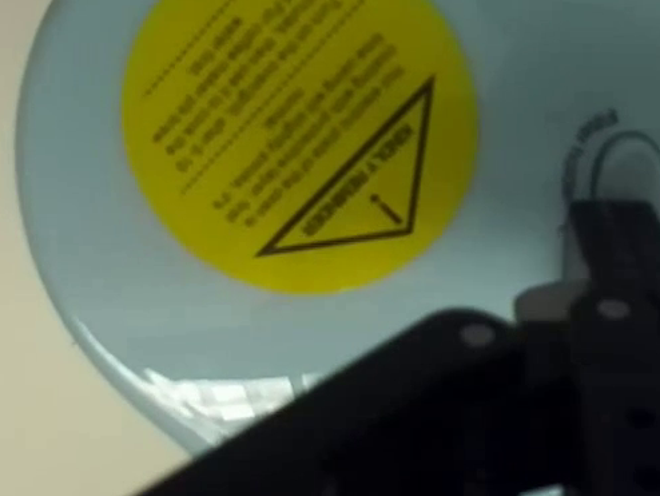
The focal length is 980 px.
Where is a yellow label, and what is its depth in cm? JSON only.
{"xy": [298, 115], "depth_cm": 18.0}
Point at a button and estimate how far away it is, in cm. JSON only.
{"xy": [633, 169], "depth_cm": 17.6}
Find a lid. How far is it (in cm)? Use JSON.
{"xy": [556, 4], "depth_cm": 17.1}
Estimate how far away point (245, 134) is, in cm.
18.2
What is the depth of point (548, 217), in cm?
18.0
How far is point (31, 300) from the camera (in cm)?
41.1
